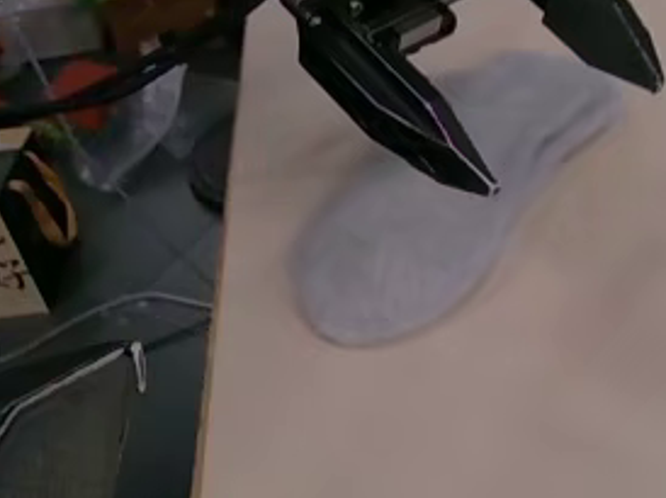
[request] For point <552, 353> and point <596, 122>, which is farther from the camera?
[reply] point <596, 122>
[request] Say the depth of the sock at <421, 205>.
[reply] 15.9 inches
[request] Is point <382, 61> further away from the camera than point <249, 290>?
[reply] no
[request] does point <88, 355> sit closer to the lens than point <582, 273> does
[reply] yes
